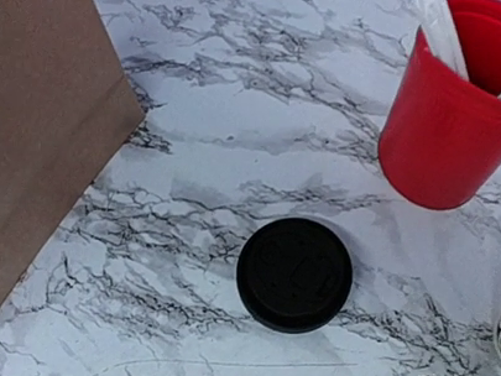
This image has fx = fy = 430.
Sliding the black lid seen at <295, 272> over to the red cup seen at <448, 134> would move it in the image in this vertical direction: up.
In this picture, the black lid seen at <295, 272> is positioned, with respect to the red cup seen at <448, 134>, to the left.
